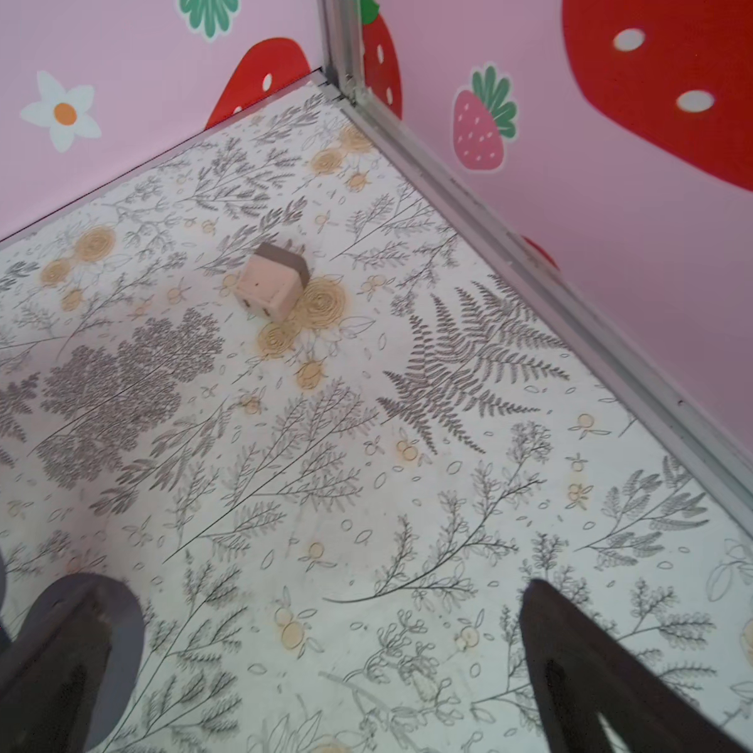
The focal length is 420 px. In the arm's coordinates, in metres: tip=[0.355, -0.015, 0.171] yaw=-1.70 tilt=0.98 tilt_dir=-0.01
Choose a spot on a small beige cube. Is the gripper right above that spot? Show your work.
Small beige cube: at (271, 280)
Going straight down, the gripper lands at: (360, 609)
Gap right in the picture ≈ -0.050 m
Gap up in the picture ≈ 0.194 m
Picture right, in the arm's axes = (cos(yaw), sin(yaw)) = (cos(-1.70), sin(-1.70)) = (-0.129, -0.992)
Picture up, in the arm's axes = (-sin(yaw), cos(yaw)) = (0.992, -0.129)
Move = gap right × picture right + gap up × picture up = -0.050 × (-0.129, -0.992) + 0.194 × (0.992, -0.129) = (0.199, 0.025) m
New position = tip + move = (0.355, -0.015) + (0.199, 0.025) = (0.554, 0.010) m
Length of the move = √(0.199² + 0.025²) = 0.201 m
Lined up (within 0.02 m)? 0.201 ≥ 0.02, so no
